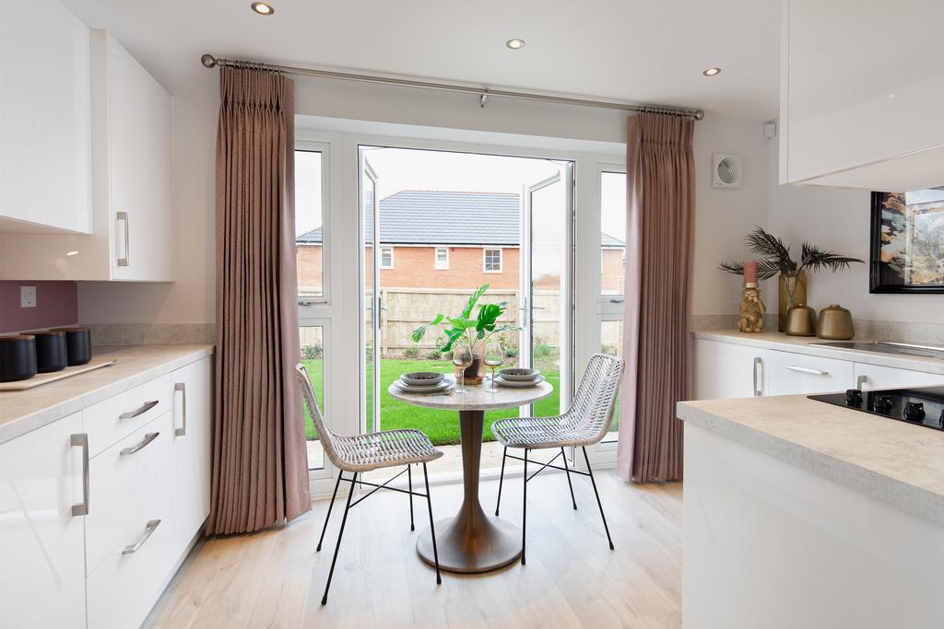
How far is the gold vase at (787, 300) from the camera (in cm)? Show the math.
Edges: (783, 274), (783, 333)
True span ≈ 36.1 cm
Span in pixels = 333 - 274 = 59 px
Focal length ≈ 510 px
Distance = focal length × true span / span in pixels = 510 × 36.1 / 59 = 312.1 cm
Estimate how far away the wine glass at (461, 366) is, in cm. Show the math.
Edges: (462, 344), (462, 388)
True span ≈ 20.6 cm
Span in pixels = 388 - 344 = 44 px
Distance = focal length × true span / span in pixels = 510 × 20.6 / 44 = 238.8 cm
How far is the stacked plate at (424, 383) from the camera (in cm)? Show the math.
Edges: (394, 382), (455, 384)
True span ≈ 27.8 cm
Span in pixels = √((455 - 394)² + (384 - 382)²) = 61 px
Distance = focal length × true span / span in pixels = 510 × 27.8 / 61 = 232.4 cm
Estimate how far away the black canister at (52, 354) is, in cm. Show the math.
Edges: (49, 330), (49, 372)
True span ≈ 13.9 cm
Span in pixels = 372 - 330 = 42 px
Distance = focal length × true span / span in pixels = 510 × 13.9 / 42 = 168.8 cm
